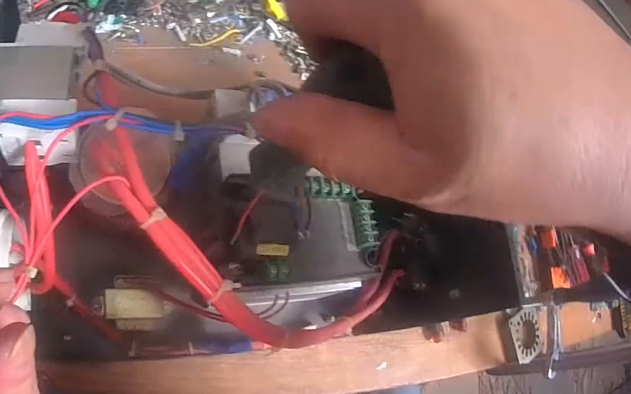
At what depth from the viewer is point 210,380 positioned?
327 mm

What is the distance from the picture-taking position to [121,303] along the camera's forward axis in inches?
10.20

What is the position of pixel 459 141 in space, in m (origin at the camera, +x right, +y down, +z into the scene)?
(0.031, -0.011, 0.083)

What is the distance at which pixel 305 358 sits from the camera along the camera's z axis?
1.223ft

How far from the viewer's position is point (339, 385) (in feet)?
1.24

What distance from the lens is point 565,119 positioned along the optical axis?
0.08 meters

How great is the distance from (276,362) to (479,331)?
28.8 centimetres

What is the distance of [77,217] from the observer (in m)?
0.27

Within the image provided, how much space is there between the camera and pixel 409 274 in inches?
12.87

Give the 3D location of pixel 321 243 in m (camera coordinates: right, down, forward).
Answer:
(0.004, 0.031, 0.275)

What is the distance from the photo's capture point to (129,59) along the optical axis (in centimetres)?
39.3

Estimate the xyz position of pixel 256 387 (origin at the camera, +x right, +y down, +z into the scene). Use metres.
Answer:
(-0.050, 0.172, 0.342)

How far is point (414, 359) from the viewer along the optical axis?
1.411 ft
